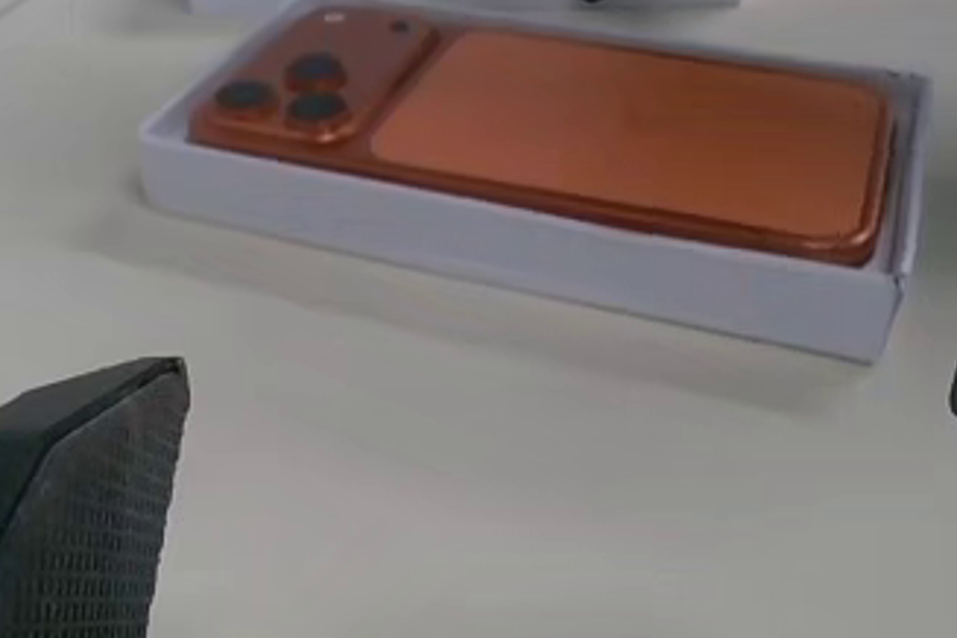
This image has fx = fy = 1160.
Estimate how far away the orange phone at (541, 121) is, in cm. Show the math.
Actual size ≈ 15.4 cm
Endpoints: (235, 71), (885, 177)
Size in the image = √((885 - 235)² + (177 - 71)²) = 659 px
Distance = focal length × actual size / size in the image = 1160 × 15.4 / 659 = 27.1 cm
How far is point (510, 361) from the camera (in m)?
0.229
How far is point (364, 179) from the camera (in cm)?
24.8
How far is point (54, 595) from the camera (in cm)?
7.2
